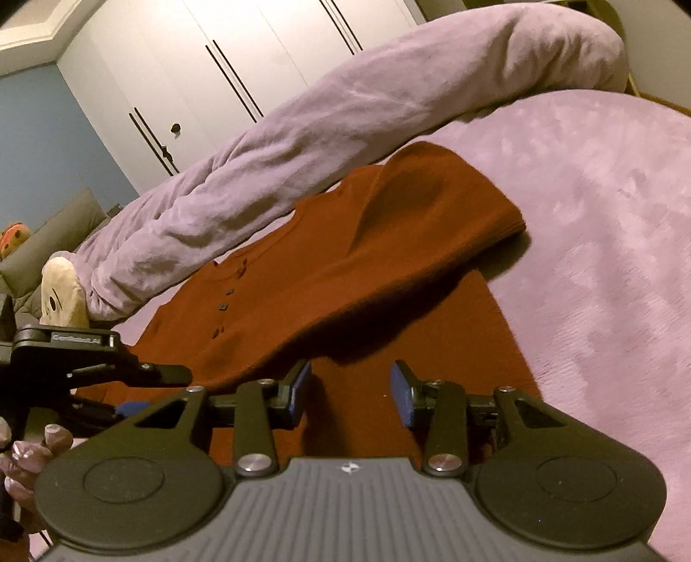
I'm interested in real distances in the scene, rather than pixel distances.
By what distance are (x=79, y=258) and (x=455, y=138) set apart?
107.8cm

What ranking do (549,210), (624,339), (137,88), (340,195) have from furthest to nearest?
(137,88)
(340,195)
(549,210)
(624,339)

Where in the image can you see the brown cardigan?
(346, 268)

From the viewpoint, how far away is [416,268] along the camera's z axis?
0.563ft

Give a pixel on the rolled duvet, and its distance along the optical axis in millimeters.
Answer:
[302, 130], 458 millimeters

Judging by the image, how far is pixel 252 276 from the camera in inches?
14.05

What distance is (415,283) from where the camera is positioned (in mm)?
167

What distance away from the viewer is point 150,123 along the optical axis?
5.912ft

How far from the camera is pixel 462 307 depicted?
15.7 cm

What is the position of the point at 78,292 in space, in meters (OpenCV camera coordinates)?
(-0.667, -0.003, 0.572)

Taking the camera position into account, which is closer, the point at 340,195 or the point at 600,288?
the point at 600,288

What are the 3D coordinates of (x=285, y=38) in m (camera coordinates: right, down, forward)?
(-0.432, -1.638, 1.546)

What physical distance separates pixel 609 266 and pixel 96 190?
2.68 m

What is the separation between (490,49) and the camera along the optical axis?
348 millimetres

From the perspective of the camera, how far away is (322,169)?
46.1 cm

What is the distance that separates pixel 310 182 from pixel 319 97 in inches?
5.86

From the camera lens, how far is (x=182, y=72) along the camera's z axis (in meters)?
1.60

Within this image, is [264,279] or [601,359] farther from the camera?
[264,279]

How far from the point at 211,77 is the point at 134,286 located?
6.137 ft
